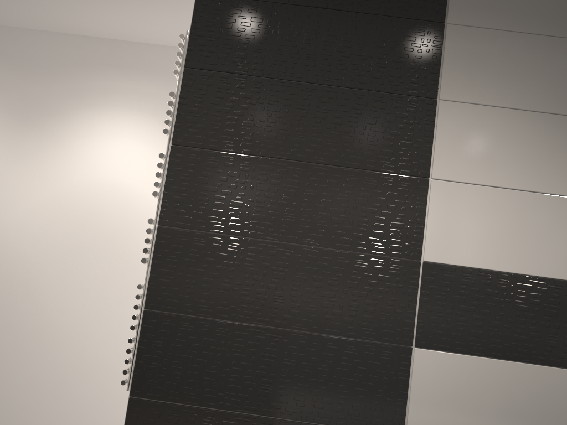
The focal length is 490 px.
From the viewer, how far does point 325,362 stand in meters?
1.59

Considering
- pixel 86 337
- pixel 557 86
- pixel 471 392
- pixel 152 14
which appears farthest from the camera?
pixel 86 337

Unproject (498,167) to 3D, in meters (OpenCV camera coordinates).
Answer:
(0.73, -0.10, 1.66)

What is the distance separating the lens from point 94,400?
2.73 m

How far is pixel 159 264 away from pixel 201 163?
37 centimetres

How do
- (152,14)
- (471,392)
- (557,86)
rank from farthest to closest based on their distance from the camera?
1. (152,14)
2. (557,86)
3. (471,392)

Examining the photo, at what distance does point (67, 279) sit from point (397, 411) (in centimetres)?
204

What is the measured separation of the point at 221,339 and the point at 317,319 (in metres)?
0.32

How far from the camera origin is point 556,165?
1.66 m

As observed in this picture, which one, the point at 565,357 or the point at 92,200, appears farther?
the point at 92,200

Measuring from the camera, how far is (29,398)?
2740 mm

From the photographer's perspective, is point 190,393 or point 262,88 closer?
point 190,393

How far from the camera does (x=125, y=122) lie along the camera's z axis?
2.93m

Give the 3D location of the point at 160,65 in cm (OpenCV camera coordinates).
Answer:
(-74, -80, 297)

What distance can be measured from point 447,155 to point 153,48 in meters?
2.03

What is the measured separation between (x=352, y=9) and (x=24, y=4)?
77.0 inches

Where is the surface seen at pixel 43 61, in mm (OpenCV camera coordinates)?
(-1460, -820, 2985)

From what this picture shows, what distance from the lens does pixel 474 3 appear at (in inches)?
68.4

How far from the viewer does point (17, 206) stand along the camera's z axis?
2875mm

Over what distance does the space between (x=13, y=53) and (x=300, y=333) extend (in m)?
2.56

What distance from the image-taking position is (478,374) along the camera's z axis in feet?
5.19

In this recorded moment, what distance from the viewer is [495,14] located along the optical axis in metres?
1.73
